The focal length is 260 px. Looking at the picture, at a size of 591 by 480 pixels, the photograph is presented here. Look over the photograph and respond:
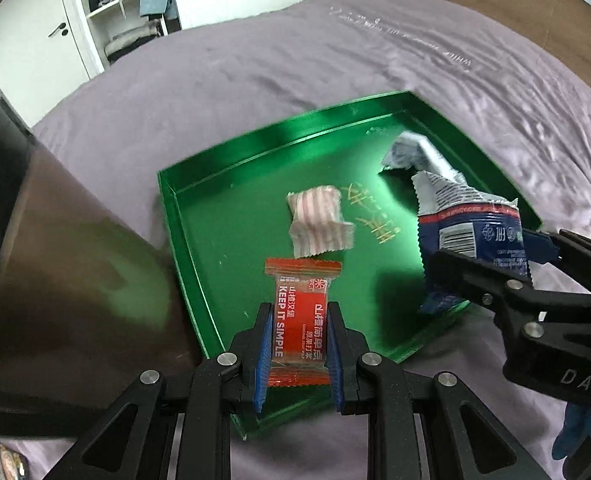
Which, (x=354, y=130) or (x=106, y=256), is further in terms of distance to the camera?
(x=354, y=130)

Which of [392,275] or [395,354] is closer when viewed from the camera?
[395,354]

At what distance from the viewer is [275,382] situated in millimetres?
100

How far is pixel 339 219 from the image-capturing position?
0.584ft

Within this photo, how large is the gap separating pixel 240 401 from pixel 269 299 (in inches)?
4.40

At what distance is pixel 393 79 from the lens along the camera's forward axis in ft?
0.95

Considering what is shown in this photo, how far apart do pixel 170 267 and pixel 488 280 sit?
0.19 m

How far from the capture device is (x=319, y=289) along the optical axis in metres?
0.11

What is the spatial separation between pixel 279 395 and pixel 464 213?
0.476 ft

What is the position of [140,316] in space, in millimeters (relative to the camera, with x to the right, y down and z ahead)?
(-76, 37, 105)

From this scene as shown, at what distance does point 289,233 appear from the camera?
188 millimetres

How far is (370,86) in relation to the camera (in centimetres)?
28.6

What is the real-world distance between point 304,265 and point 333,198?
0.08 metres

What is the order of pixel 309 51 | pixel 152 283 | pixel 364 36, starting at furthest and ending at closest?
pixel 364 36 > pixel 309 51 > pixel 152 283

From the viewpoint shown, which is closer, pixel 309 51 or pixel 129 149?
pixel 129 149

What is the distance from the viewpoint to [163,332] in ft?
0.41

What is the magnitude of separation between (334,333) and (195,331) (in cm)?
8.9

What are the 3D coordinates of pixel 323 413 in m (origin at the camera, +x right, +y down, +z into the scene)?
(0.016, 0.099, 0.122)

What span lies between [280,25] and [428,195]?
69.3 centimetres

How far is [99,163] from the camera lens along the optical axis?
0.25 meters

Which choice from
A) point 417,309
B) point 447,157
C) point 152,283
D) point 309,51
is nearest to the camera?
point 152,283

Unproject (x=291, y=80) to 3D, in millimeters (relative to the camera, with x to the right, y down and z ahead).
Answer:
(-6, -216, 299)

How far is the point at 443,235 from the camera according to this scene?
4.56 inches
